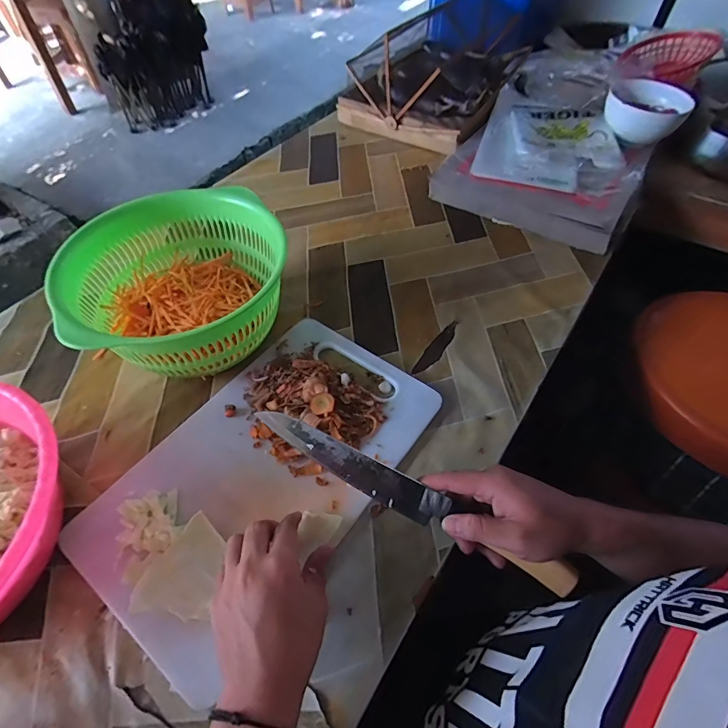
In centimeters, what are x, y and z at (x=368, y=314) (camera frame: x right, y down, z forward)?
(0.5, -6.3, 52.9)

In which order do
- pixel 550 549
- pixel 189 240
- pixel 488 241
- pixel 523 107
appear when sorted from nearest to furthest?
pixel 550 549 → pixel 189 240 → pixel 488 241 → pixel 523 107

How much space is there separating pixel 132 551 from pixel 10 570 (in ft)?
0.282

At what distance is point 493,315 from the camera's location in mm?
528

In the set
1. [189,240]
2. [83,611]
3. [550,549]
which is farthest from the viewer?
[189,240]

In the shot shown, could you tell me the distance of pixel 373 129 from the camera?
79.1 centimetres

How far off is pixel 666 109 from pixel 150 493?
910mm

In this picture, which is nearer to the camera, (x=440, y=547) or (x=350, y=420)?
(x=440, y=547)

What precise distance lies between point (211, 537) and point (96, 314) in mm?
271

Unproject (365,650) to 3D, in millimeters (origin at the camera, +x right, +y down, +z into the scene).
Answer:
(1, 218, 319)

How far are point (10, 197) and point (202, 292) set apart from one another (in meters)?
2.043

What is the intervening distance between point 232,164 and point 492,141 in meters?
2.098

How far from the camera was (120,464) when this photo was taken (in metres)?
0.413

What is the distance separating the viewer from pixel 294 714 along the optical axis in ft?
0.820

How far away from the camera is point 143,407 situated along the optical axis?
0.450 metres

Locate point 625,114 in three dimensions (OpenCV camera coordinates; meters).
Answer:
(0.411, -0.393, 0.661)

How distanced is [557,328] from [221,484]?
1.379ft

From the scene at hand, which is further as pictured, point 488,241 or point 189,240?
point 488,241

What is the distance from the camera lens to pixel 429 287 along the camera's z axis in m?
0.564

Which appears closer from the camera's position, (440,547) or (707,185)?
(440,547)

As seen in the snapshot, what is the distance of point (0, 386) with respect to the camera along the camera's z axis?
0.359 m

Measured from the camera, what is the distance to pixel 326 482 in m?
0.391

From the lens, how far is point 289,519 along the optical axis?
334 millimetres
